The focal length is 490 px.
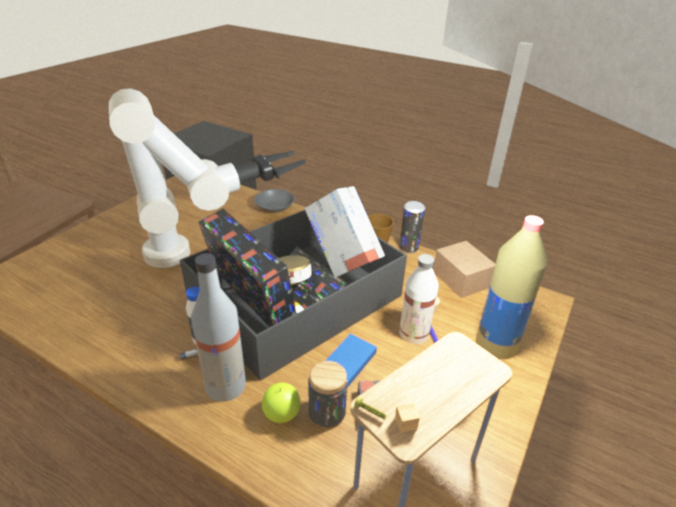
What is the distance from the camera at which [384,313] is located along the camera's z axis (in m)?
1.118

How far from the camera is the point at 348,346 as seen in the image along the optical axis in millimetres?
1005

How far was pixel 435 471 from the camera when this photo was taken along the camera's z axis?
81.0 centimetres

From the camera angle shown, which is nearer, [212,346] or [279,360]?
[212,346]

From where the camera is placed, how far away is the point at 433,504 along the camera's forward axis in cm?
76.6

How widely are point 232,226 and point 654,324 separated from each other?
187.4 cm

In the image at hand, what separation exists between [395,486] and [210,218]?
604 mm

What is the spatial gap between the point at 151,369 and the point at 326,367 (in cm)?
36.9

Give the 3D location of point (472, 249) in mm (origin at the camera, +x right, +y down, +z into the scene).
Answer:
(332, -9, 1210)

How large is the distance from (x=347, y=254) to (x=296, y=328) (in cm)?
20.1

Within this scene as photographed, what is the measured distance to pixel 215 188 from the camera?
44.38 inches

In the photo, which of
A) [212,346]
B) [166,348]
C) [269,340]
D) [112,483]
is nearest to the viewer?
[212,346]

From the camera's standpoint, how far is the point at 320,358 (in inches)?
39.44

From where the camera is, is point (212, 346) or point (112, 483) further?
point (112, 483)

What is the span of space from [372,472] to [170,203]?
74.4 centimetres

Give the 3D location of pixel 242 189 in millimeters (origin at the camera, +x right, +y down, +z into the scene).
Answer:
(-304, -204, 1571)

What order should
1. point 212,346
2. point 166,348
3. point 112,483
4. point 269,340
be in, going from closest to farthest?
point 212,346 < point 269,340 < point 166,348 < point 112,483

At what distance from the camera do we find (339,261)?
1064 mm

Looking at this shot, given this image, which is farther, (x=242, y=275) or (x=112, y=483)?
(x=112, y=483)

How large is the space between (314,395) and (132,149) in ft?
2.166

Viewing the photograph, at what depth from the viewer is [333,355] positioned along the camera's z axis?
0.983m

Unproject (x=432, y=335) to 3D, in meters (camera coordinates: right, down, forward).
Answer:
(0.203, 0.175, 1.055)

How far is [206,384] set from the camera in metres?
0.898
